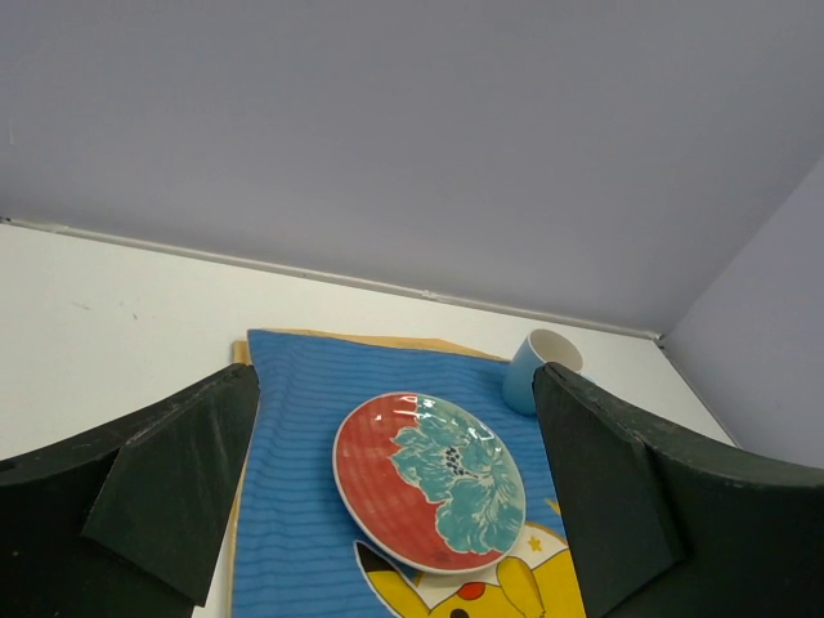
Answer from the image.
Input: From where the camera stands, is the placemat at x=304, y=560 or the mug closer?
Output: the placemat
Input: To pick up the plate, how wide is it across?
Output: 21.0 centimeters
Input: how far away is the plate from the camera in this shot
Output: 53.8 centimeters
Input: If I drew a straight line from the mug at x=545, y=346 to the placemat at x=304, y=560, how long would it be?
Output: 40.9 centimeters
